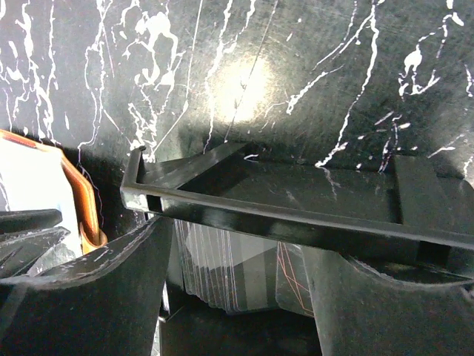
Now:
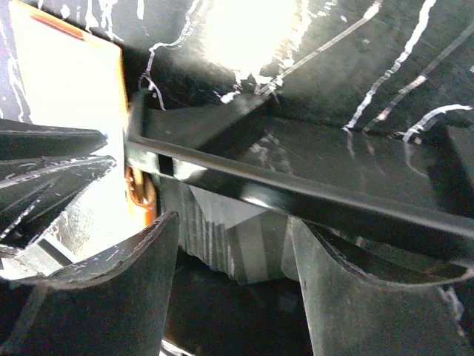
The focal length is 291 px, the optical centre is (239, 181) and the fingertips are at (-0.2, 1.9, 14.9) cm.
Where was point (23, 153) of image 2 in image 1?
out of view
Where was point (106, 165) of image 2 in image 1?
[58, 234]
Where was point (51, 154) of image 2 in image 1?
[12, 231]
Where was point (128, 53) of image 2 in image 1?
[66, 152]
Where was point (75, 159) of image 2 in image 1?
[31, 232]
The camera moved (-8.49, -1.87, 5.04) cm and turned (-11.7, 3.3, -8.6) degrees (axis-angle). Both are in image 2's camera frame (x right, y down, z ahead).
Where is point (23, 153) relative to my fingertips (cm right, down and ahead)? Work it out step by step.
Same point in image 1: out of view, so can't triangulate
Depth ≈ 17.9 cm
Right of the camera ≈ -13.5 cm
Down from the camera ≈ -1.7 cm
Offset = (right, down, depth) − fingertips = (-13.5, -1.7, 17.9) − (-0.2, 1.9, 14.9) = (-13.3, -3.6, 3.0) cm
Between the fingers? no
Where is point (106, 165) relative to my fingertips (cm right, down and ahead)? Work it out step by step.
Same point in image 1: (58, 234)
Lens distortion: small
With the camera's turn undone = (58, 234) rotated by (11.7, -3.3, 8.6) degrees = (34, 145)
Parallax in x = 34 − 106 = -72 px
Pixels from centre = 34 − 239 = -205 px
Depth = (focal length × move right − pixels from centre × move ahead) / parallax = (291 × (-8.49) − (-205) × 5.04) / (-72) = (-2470.59 − (-1033.2)) / (-72) = -1437.39 / (-72) = 20.0 cm
Right of the camera ≈ -9.3 cm
Down from the camera ≈ -1.1 cm
Offset = (right, down, depth) − fingertips = (-9.3, -1.1, 20.0) − (-0.2, 1.9, 14.9) = (-9.1, -3.0, 5.1) cm
Between the fingers? no
